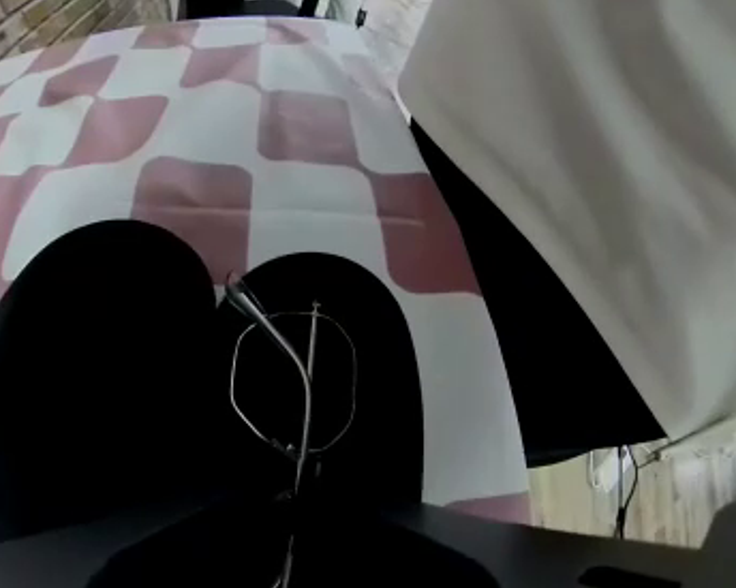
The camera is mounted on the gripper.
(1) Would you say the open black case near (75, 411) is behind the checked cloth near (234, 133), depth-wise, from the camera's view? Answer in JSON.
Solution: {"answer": false}
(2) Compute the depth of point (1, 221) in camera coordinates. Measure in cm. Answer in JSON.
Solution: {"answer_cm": 11}
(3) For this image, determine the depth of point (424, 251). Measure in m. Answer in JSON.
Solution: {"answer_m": 0.19}
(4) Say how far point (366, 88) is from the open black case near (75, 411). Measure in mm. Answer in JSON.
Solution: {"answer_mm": 303}
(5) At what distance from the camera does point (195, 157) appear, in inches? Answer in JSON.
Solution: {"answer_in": 7}
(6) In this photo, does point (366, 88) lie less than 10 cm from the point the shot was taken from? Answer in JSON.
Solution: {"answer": false}
